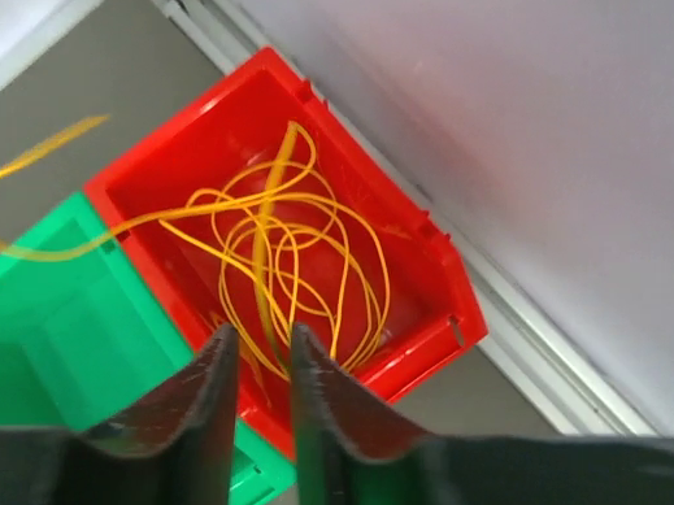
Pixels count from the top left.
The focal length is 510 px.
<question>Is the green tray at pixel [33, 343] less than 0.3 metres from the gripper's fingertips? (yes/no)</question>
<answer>Yes</answer>
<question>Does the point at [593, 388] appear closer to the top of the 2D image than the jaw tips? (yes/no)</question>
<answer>No.</answer>
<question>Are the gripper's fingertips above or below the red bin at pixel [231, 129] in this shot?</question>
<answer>In the shot, the gripper's fingertips are below the red bin at pixel [231, 129].</answer>
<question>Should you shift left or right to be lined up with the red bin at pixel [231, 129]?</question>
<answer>The red bin at pixel [231, 129] is positioned to the gripper's left.</answer>
